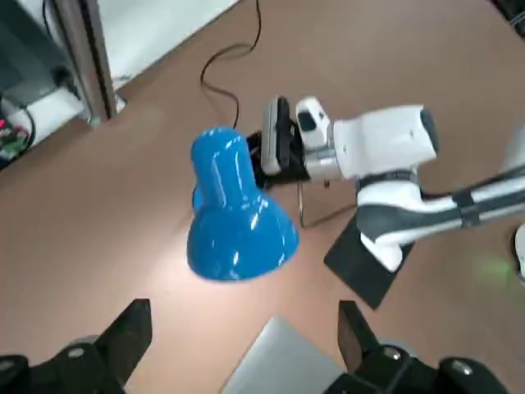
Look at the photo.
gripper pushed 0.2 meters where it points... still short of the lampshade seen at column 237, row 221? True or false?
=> false
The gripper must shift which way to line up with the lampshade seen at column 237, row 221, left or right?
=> The answer is left.
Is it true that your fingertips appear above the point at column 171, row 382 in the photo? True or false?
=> True.
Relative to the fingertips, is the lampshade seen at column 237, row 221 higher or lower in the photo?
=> The lampshade seen at column 237, row 221 is higher in the photo.
